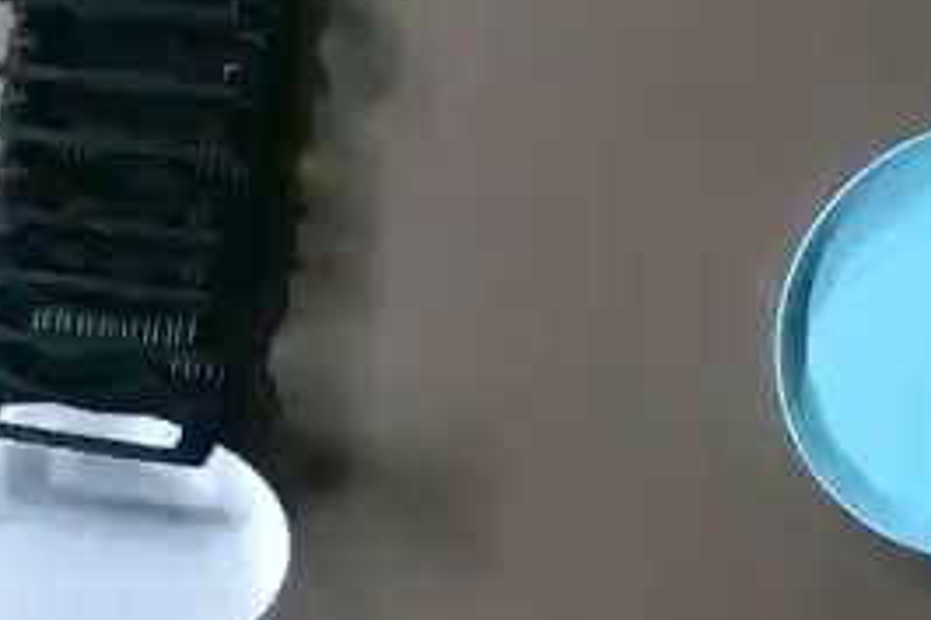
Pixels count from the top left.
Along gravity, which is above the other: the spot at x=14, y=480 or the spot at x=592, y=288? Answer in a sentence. It's the spot at x=14, y=480.
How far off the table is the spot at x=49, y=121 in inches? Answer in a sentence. It's 1.2 inches up.
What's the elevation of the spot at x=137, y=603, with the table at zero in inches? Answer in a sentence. It's 3.6 inches up.
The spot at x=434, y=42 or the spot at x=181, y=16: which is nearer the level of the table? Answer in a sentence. It's the spot at x=434, y=42.
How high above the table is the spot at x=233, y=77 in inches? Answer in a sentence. It's 1.4 inches up.
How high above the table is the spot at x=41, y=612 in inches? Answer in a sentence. It's 4.1 inches up.
